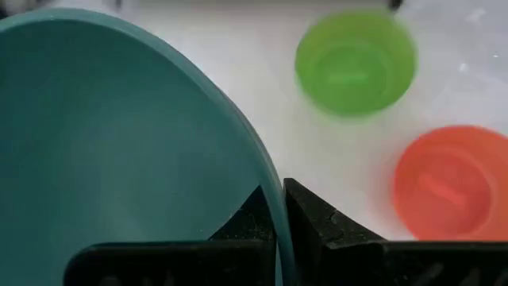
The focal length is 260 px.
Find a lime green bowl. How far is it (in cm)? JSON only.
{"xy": [357, 51], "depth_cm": 31.7}
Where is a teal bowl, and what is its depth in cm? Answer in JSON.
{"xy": [135, 160], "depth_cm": 13.9}
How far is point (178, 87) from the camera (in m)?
0.117
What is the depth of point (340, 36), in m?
0.311
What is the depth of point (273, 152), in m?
0.317
